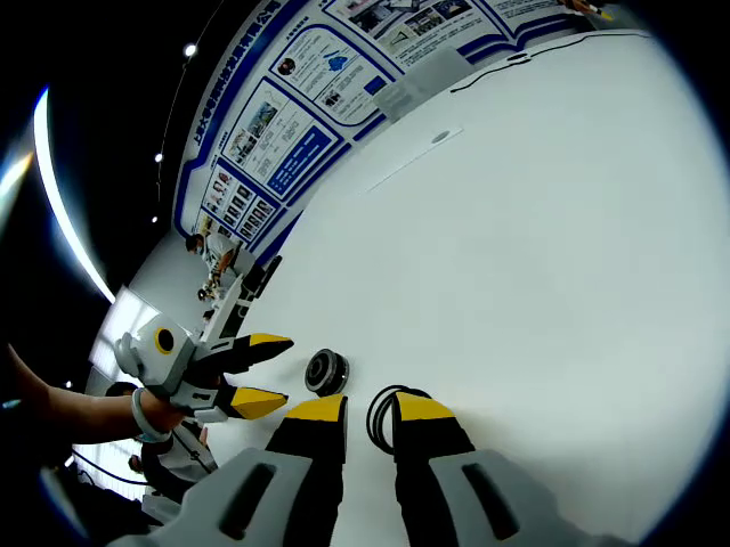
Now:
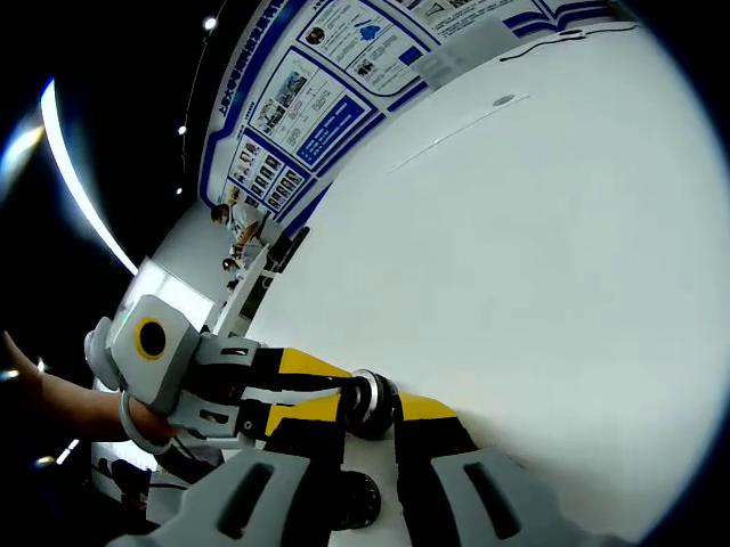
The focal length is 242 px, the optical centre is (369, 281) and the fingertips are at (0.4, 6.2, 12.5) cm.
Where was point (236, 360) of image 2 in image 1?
[221, 349]
